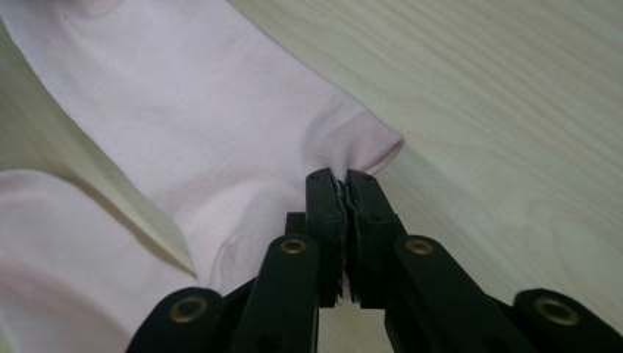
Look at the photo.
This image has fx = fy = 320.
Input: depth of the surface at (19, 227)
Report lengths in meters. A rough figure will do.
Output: 0.16 m
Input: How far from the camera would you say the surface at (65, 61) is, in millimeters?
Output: 122 mm
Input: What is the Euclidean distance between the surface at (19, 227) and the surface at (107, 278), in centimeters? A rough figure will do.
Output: 6 cm
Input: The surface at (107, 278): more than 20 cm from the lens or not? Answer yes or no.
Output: No
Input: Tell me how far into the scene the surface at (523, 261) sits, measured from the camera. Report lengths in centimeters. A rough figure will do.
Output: 15 cm
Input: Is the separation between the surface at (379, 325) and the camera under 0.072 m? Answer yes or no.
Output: No
